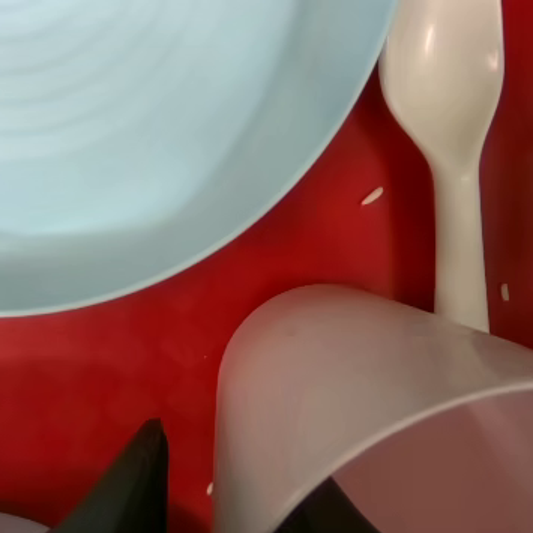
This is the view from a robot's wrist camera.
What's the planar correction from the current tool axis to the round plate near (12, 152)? left: 51 mm, up: 46 mm
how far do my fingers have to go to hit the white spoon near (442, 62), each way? right: 54 mm, up: 66 mm, forward: 58 mm
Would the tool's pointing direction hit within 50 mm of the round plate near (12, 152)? no
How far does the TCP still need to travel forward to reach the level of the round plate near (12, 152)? 50 mm
